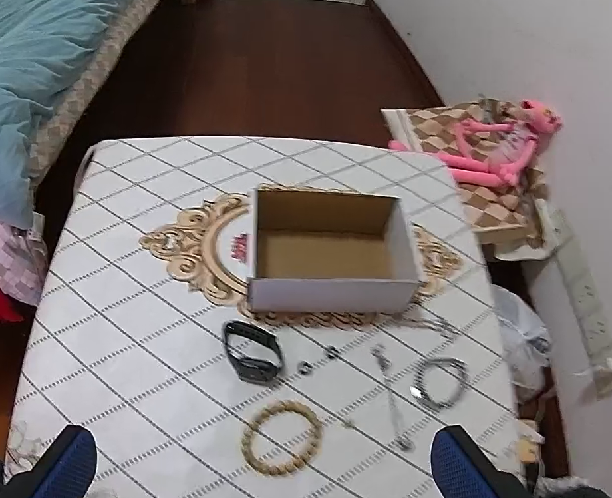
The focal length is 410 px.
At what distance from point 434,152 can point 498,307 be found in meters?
0.422

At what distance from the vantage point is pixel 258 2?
84.62 inches

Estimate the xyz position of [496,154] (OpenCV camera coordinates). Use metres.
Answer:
(0.490, -0.253, 0.954)

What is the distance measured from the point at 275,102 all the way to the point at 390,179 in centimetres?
99.2

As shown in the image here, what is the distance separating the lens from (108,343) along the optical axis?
0.396m

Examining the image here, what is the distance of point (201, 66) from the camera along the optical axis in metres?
1.587

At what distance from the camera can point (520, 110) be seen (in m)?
0.872

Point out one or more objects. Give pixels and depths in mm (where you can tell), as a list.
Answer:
- wooden bead bracelet [282,438]
- empty cardboard box [332,250]: 505 mm
- black wristband [253,351]: 415 mm
- necklace [435,327]
- white diamond-pattern cloth [139,363]: 388 mm
- thin chain [392,407]

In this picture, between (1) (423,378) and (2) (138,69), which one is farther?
(2) (138,69)

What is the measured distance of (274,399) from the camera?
0.388m

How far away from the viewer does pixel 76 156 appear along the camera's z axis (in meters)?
1.187

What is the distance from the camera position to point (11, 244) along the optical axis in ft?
1.704

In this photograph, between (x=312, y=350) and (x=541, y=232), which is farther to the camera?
(x=541, y=232)

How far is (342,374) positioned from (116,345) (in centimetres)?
24.6

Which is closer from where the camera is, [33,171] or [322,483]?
[322,483]

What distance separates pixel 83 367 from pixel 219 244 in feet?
0.713

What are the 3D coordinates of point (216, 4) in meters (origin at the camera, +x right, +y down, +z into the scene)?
(-0.478, -1.482, 2.087)

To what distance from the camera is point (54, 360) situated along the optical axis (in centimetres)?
37.2
